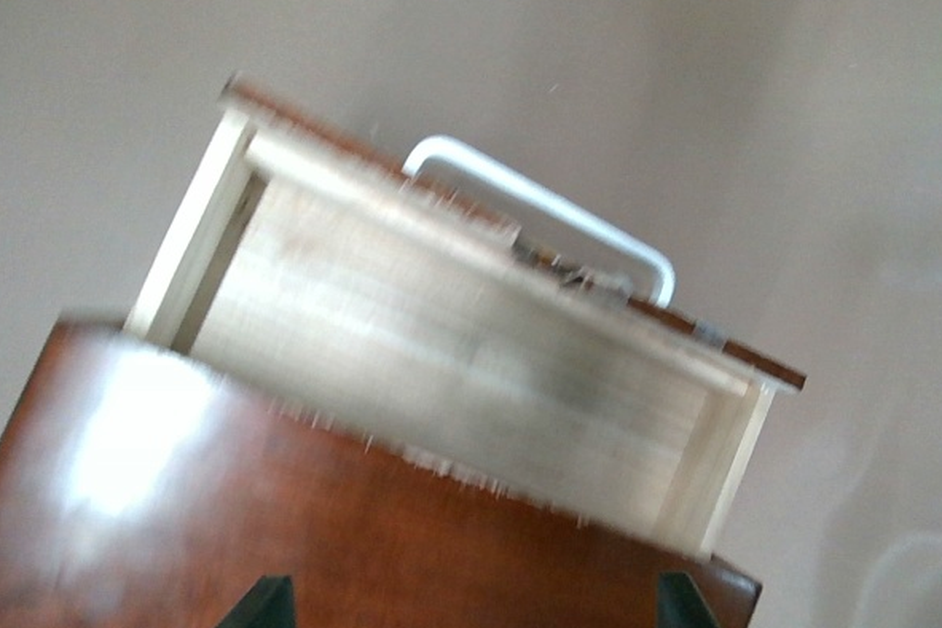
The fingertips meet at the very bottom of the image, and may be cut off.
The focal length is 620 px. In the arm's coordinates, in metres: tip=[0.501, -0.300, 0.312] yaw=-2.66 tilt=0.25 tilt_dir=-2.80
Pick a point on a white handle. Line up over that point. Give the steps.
White handle: at (453, 152)
Spot straight below the gripper: (424, 479)
Offset right in the picture: about 0.052 m
Offset up in the picture: about 0.186 m
Picture right, in the arm's axes = (cos(yaw), sin(yaw)) = (cos(-2.66), sin(-2.66)) = (-0.886, -0.463)
Picture up, in the arm's axes = (-sin(yaw), cos(yaw)) = (0.463, -0.886)
Move = offset right * picture right + offset up * picture up = 0.052 * (-0.886, -0.463) + 0.186 * (0.463, -0.886) = (0.040, -0.189) m
Goal = tip + move = (0.501, -0.300) + (0.040, -0.189) = (0.541, -0.489) m
Length of the move = sqrt(0.040^2 + (-0.189)^2) = 0.193 m
Already lined up (within 0.02 m)? 0.193 >= 0.02, so no
